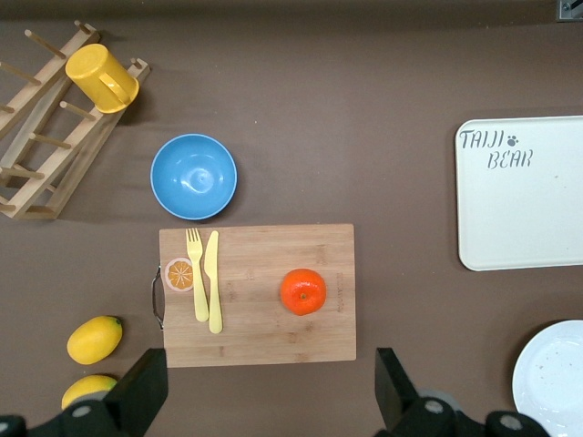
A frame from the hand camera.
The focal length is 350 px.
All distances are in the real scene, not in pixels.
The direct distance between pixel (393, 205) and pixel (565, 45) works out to 42.0 centimetres.
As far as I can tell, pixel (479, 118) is 62.5 centimetres from the camera.
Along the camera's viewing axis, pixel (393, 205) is 62.3 centimetres out.
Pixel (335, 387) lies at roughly 62.5 centimetres from the camera.
